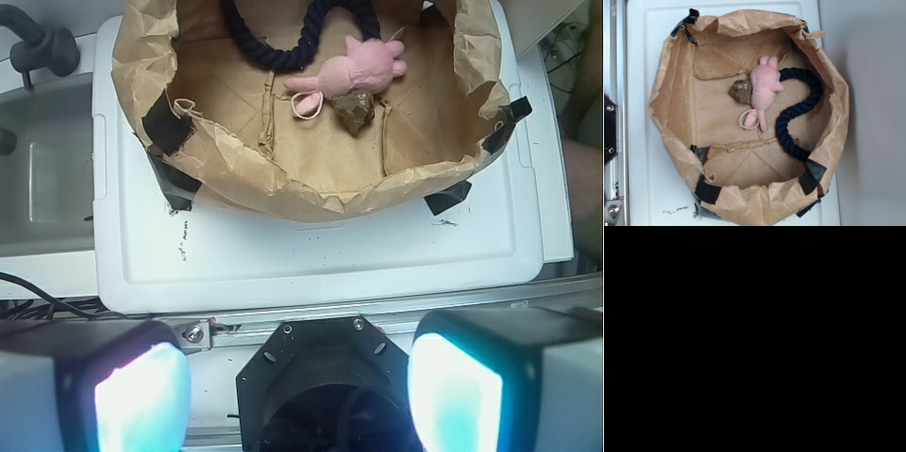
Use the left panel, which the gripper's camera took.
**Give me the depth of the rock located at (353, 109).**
25.7 centimeters

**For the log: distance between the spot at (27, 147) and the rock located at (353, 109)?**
35.5 centimeters

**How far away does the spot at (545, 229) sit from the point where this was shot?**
27.5 centimeters

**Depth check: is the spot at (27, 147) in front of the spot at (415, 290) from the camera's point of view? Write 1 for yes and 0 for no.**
0

